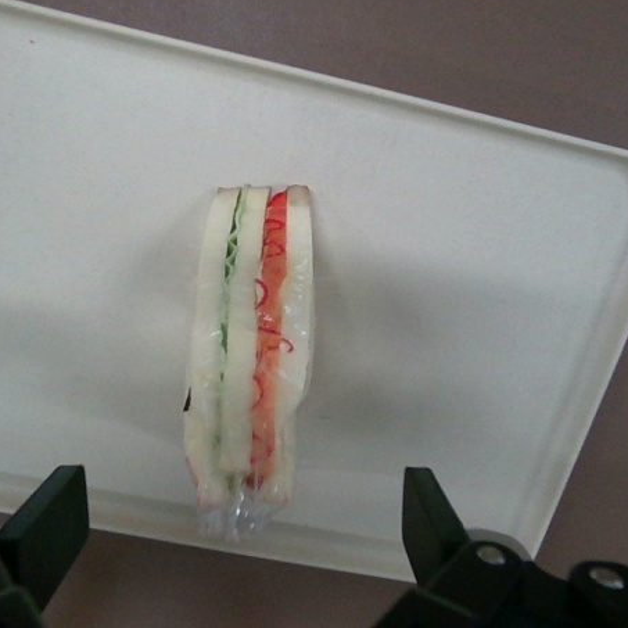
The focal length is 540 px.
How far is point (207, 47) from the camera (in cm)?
24.6
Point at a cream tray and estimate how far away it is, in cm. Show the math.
Pixel: (466, 240)
Endpoints: (184, 542), (299, 69)
Size in pixels = √((299 − 184)² + (542 − 69)²) = 487 px
Physical size ≈ 26.8 cm
Depth = focal length × physical size / size in pixels = 540 × 26.8 / 487 = 29.7 cm
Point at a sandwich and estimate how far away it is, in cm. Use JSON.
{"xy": [251, 351], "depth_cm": 21.4}
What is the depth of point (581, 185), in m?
0.267
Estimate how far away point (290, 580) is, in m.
0.330
